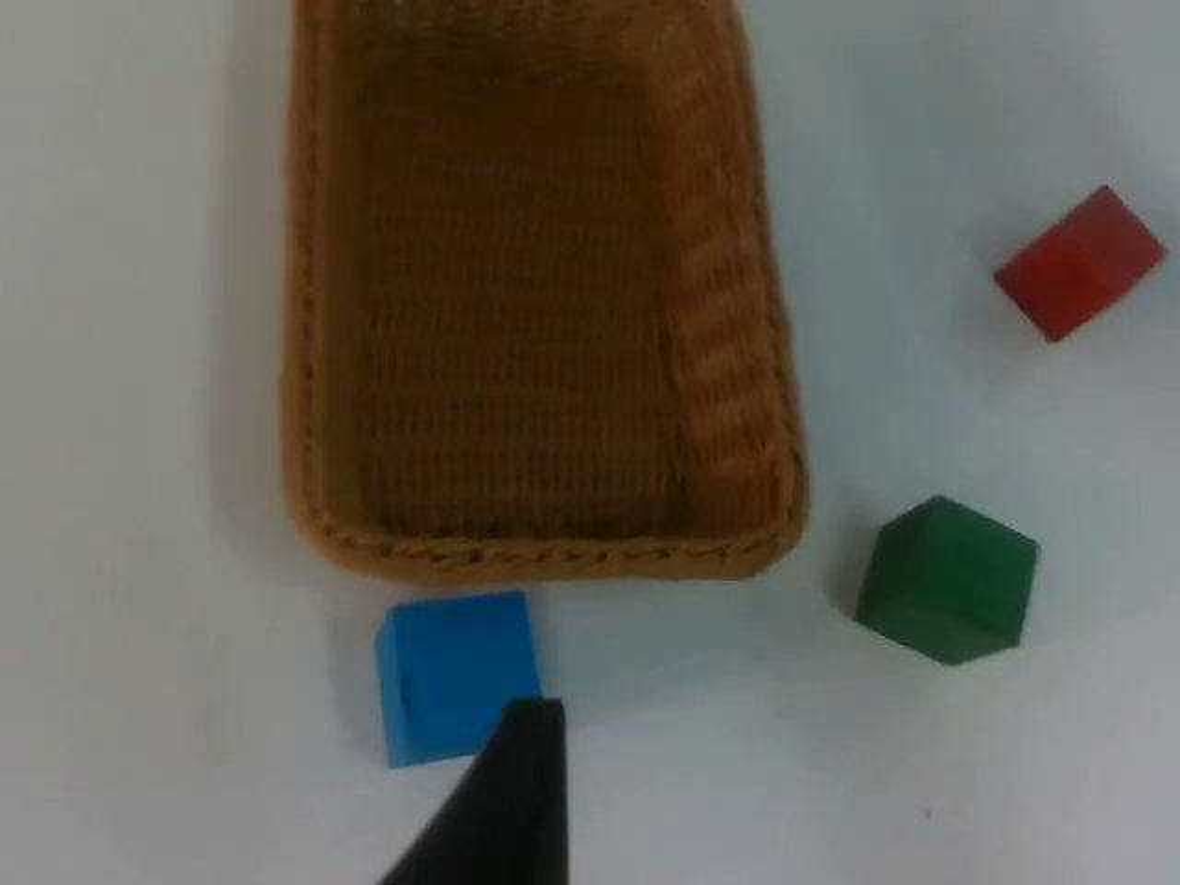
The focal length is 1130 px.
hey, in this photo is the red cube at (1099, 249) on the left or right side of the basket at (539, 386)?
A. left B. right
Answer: B. right
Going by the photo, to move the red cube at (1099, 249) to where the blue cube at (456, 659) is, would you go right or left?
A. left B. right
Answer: A. left
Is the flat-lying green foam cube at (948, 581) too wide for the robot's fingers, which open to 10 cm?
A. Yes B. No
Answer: B. No
